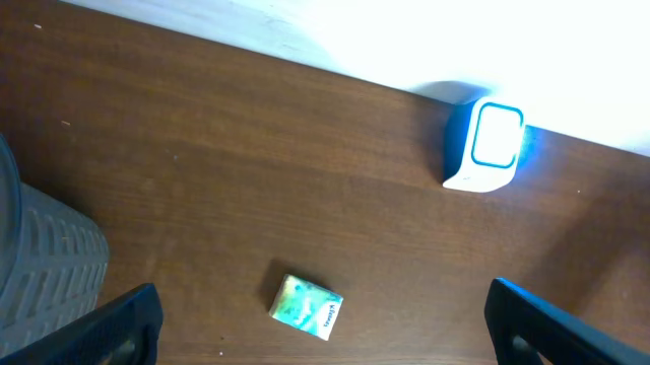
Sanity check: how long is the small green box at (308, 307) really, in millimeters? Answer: About 77 mm.
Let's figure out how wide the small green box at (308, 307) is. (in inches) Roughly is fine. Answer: Just about 2 in.
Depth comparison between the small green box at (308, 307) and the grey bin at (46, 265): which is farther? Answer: The small green box.
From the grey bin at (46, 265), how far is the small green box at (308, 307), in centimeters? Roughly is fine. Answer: 26 cm
